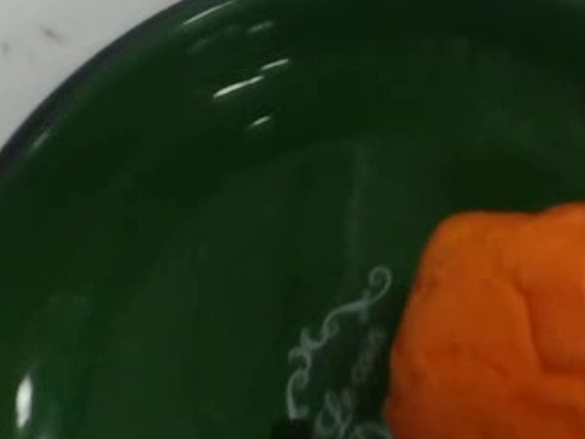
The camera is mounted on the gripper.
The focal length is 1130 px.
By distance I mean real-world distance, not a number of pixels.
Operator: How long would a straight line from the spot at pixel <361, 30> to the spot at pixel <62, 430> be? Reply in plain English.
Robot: The Euclidean distance from the spot at pixel <361, 30> to the spot at pixel <62, 430> measures 12.3 cm.
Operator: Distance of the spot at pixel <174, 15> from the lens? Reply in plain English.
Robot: The spot at pixel <174, 15> appears at a camera distance of 28.1 cm.
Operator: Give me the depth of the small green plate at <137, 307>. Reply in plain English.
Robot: The small green plate at <137, 307> sits 28.7 cm from the camera.
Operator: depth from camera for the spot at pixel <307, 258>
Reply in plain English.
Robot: The z-distance from the camera to the spot at pixel <307, 258> is 28.5 cm.
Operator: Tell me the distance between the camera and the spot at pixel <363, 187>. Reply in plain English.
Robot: The camera sees the spot at pixel <363, 187> at a depth of 28.8 cm.
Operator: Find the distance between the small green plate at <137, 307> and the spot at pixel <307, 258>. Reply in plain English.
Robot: The actual distance between the small green plate at <137, 307> and the spot at pixel <307, 258> is close to 4.4 cm.
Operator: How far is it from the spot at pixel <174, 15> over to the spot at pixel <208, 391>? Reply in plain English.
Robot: The actual distance between the spot at pixel <174, 15> and the spot at pixel <208, 391> is close to 9.3 cm.
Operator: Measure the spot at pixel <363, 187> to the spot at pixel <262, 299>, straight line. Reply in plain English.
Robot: The spot at pixel <262, 299> lies at a distance from the spot at pixel <363, 187> of about 3.8 cm.
